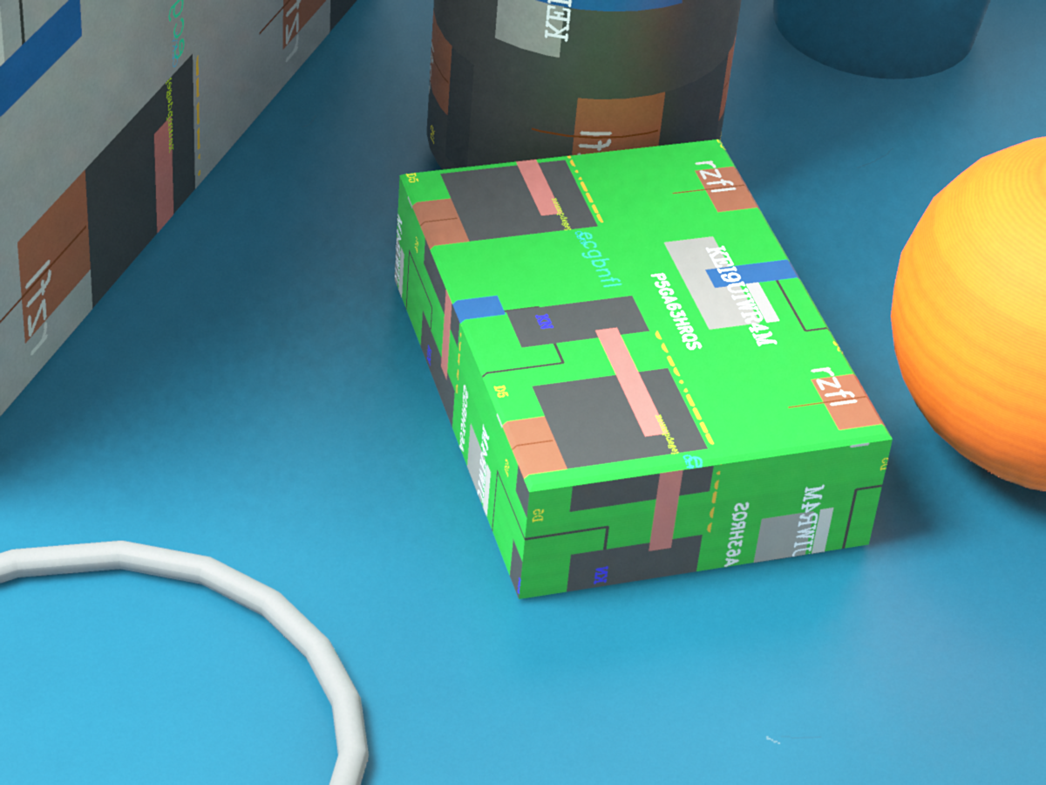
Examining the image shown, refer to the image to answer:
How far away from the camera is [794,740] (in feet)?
1.36

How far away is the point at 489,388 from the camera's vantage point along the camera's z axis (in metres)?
0.44

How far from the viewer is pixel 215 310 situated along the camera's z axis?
489mm

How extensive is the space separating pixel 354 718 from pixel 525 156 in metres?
0.14

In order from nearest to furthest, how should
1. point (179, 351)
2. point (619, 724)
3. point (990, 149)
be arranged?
point (619, 724) → point (179, 351) → point (990, 149)

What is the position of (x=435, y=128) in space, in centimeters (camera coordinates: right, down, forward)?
(-1.8, -5.5, 51.8)

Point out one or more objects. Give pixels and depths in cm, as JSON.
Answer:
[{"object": "box", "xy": [634, 367], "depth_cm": 44.2}]

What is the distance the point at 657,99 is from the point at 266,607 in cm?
13.6

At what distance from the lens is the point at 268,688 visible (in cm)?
41.5

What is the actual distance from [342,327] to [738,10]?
0.10 m

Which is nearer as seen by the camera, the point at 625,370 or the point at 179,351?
the point at 625,370

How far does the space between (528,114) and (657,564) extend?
104 millimetres

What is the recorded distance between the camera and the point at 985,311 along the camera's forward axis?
1.416 ft

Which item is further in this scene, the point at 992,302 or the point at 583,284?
the point at 583,284

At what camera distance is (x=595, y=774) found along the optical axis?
407 mm

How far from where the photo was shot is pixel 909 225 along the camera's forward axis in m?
0.53

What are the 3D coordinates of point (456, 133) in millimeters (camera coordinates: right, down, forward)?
(-14, -53, 509)

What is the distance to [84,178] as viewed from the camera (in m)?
0.47
